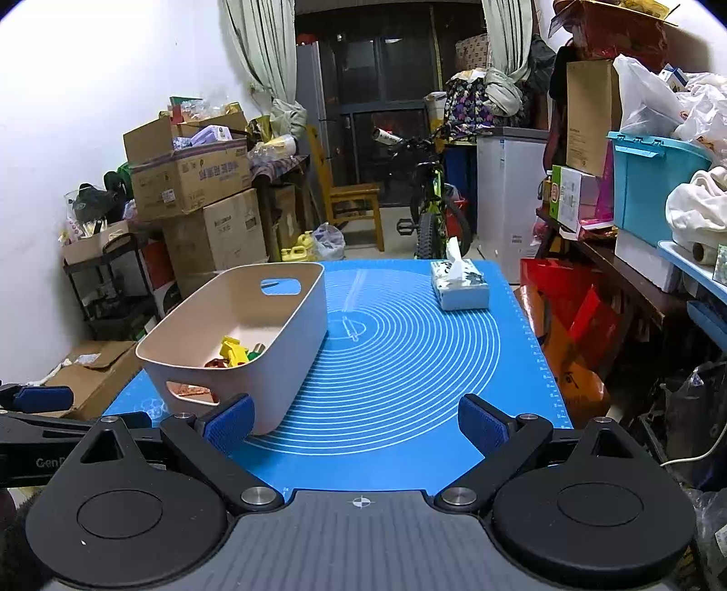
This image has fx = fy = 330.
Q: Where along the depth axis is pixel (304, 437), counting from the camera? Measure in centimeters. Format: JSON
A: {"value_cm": 38.0}
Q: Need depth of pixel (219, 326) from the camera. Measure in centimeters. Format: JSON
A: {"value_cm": 55.4}
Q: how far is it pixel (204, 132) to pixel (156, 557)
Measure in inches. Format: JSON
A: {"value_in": 55.3}
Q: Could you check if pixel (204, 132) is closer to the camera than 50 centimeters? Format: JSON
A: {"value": false}
